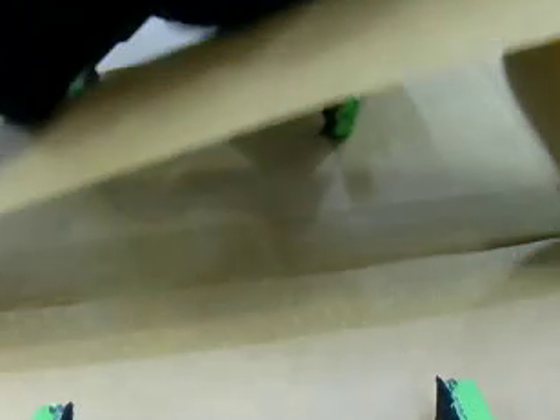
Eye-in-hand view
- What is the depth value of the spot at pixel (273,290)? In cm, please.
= 17
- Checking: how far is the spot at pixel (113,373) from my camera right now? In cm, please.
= 16
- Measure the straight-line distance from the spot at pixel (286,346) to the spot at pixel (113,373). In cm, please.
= 4
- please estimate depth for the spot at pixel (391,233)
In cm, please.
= 19
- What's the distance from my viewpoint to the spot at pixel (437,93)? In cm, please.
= 26
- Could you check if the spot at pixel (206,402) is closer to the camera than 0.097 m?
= No.
